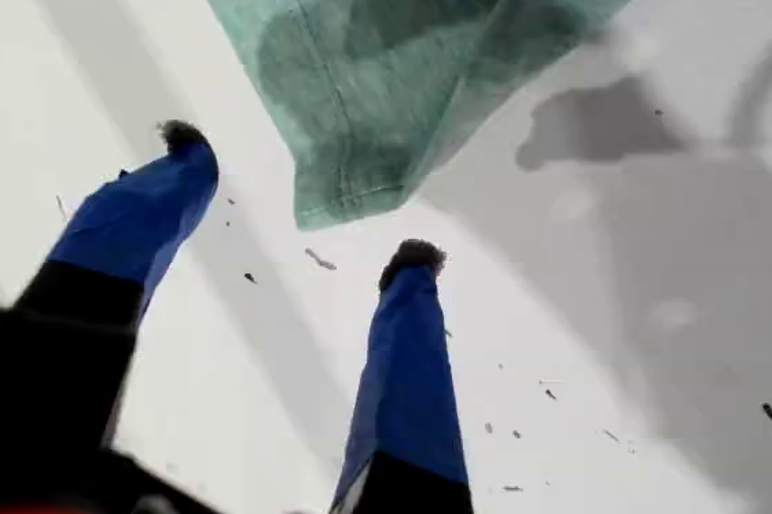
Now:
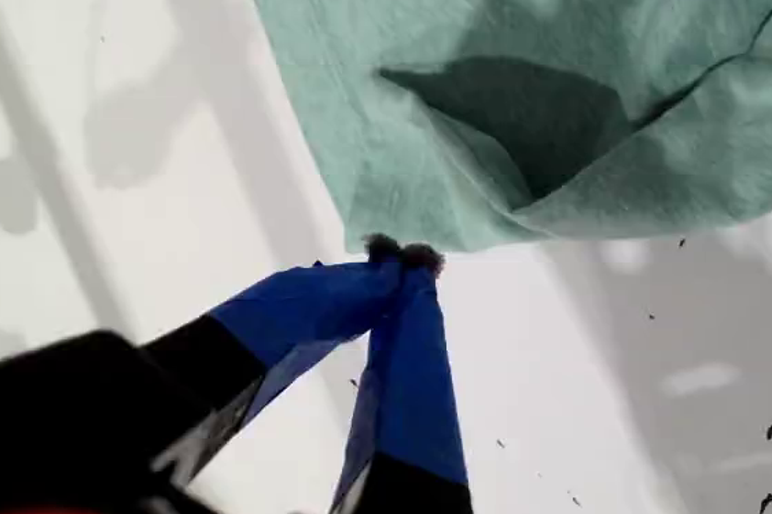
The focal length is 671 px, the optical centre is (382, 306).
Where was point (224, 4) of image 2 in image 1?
out of view
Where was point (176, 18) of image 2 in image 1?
out of view
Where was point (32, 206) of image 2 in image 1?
out of view
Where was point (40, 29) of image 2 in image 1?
out of view
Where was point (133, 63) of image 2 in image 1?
out of view
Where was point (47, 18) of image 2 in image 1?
out of view
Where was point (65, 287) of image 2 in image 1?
out of view
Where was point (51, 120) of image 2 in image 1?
out of view
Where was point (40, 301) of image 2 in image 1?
out of view
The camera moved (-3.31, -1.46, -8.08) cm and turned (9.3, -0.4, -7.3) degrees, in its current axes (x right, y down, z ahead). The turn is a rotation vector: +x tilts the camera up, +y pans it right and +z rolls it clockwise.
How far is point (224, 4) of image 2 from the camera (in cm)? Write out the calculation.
Same point in image 1: out of view, so can't triangulate
Depth by eye ≈ 27.7 cm
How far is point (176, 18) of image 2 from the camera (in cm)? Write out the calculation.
Same point in image 1: out of view, so can't triangulate
Depth by eye ≈ 29.2 cm
